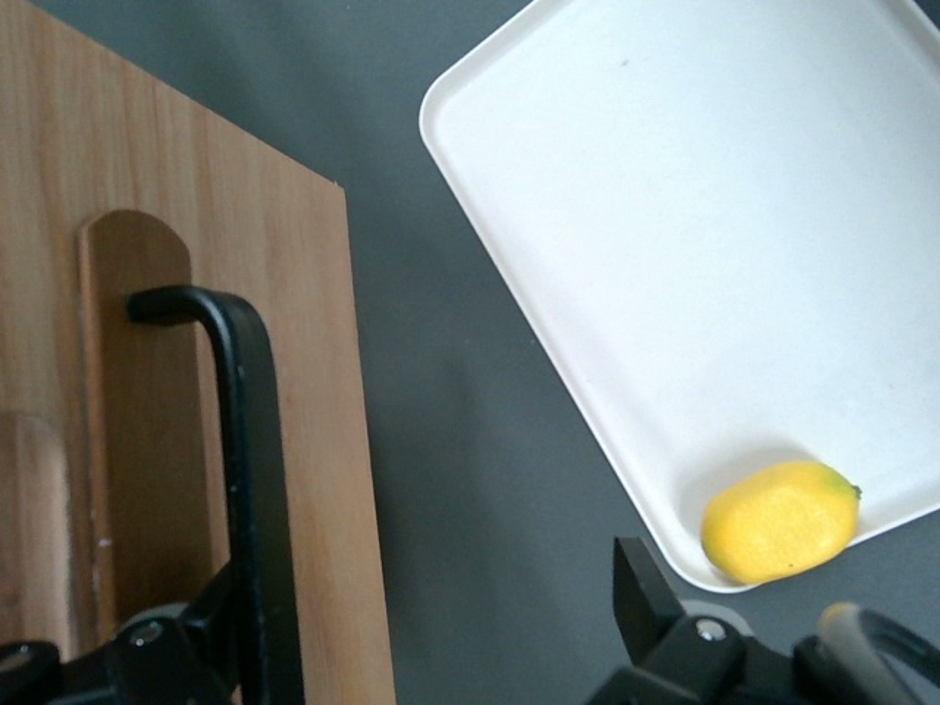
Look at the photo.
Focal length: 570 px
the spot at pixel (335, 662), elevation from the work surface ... 19.8 centimetres
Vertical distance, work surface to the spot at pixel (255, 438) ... 27.3 centimetres
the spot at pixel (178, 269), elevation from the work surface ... 24.9 centimetres
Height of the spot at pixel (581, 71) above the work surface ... 0.0 centimetres
